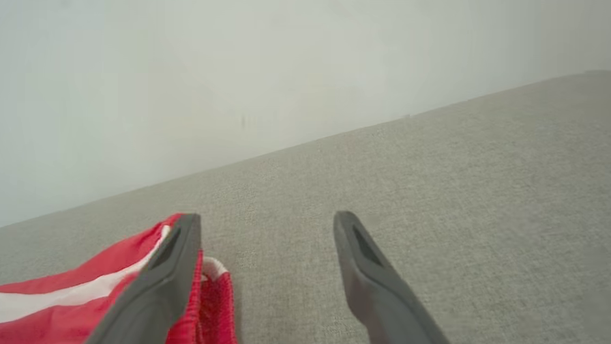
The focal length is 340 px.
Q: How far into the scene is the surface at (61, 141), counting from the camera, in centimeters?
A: 58.4 cm
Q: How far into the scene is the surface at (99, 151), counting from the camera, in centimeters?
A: 59.6 cm
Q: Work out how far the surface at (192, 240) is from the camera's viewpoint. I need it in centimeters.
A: 9.8 cm
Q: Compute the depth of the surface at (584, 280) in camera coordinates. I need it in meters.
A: 0.167 m
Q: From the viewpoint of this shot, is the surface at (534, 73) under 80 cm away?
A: Yes
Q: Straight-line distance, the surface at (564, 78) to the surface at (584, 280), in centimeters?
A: 33.6 cm
